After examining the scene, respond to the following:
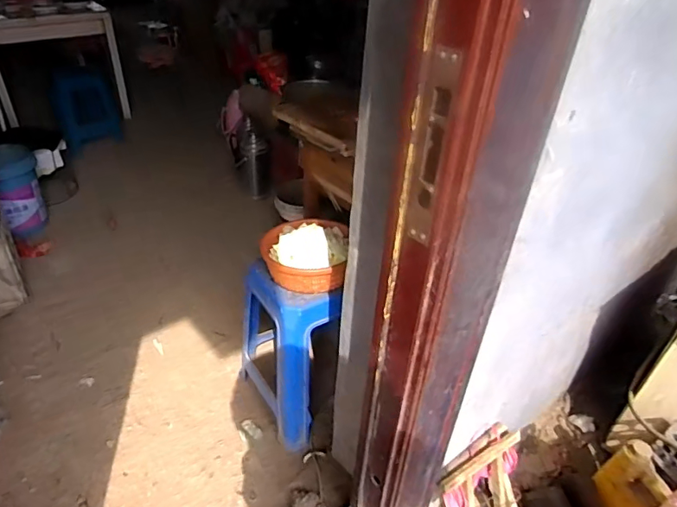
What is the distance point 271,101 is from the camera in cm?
275.6

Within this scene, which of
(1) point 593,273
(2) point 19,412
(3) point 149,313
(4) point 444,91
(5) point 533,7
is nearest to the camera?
(5) point 533,7

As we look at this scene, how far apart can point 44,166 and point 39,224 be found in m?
0.30

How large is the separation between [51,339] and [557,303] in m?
1.67

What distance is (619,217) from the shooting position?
1137mm

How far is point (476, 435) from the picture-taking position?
4.121ft

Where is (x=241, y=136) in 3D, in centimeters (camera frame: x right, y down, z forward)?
(-53.5, -63.3, 260.4)

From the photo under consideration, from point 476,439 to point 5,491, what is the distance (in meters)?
1.27

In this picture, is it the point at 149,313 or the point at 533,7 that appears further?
the point at 149,313

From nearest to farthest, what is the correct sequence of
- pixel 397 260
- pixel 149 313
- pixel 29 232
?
pixel 397 260 → pixel 149 313 → pixel 29 232

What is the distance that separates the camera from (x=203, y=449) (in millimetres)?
1418

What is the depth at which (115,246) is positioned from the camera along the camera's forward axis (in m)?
2.30

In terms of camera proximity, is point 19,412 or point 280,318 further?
point 19,412

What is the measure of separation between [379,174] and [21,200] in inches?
81.23

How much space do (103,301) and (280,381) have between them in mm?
983

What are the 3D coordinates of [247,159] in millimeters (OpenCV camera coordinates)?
(-492, -501, 2555)

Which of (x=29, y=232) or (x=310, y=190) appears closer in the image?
(x=310, y=190)

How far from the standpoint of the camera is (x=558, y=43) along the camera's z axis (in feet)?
1.80

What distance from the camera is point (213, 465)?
54.37 inches

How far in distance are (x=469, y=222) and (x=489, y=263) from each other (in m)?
0.09

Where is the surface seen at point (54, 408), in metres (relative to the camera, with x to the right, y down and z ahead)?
(-0.904, 0.493, 1.472)

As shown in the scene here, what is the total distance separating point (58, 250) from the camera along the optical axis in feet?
7.35

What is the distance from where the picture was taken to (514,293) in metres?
1.09
